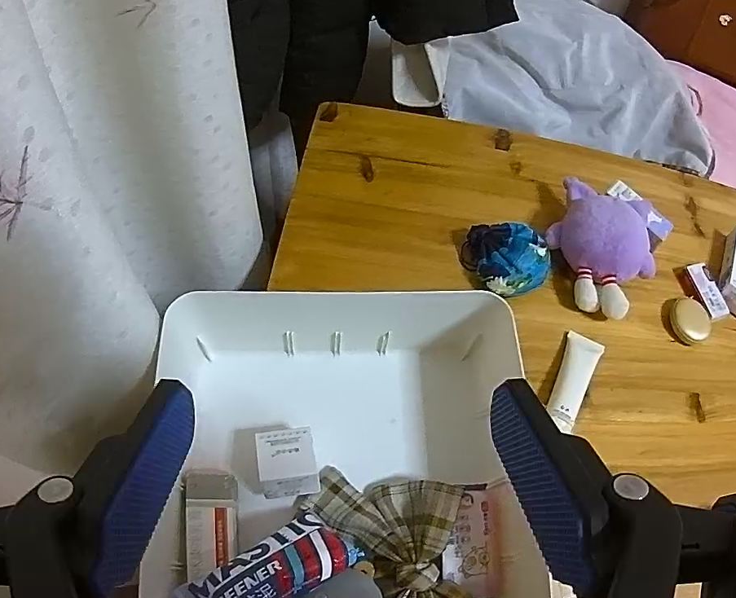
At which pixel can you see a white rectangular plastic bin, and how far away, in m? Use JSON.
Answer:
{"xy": [337, 332], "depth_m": 0.347}

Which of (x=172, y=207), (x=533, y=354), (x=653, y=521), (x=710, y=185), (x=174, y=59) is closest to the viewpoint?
(x=653, y=521)

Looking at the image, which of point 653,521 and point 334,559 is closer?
point 653,521

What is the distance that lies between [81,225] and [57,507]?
0.144 metres

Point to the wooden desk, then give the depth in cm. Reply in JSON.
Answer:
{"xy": [418, 178], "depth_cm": 49.7}

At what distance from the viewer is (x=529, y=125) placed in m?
0.706

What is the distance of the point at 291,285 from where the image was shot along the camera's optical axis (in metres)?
0.415

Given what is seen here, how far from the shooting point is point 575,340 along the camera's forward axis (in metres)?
0.399

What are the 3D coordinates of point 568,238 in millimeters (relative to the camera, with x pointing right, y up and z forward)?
(184, 53, 429)

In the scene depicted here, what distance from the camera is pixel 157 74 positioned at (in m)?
0.221

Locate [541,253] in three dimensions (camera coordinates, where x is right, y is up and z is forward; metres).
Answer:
(0.150, 0.037, 0.411)

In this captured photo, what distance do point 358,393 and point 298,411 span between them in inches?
1.75

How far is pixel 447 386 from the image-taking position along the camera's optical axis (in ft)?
1.188

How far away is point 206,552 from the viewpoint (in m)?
0.268

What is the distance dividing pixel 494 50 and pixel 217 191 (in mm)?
630

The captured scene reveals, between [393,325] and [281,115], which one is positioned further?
[281,115]

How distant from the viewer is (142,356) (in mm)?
260

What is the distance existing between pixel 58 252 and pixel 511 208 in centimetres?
42.1

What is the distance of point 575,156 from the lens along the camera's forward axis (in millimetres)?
537
